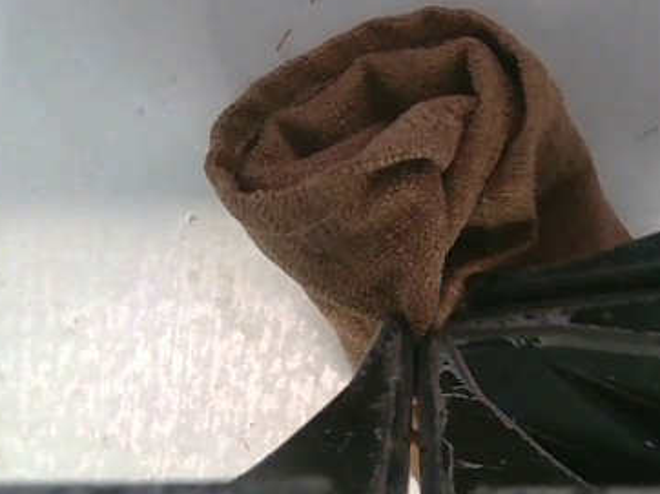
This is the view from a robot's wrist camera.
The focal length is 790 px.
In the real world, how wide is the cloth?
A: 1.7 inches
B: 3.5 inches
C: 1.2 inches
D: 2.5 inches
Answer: D
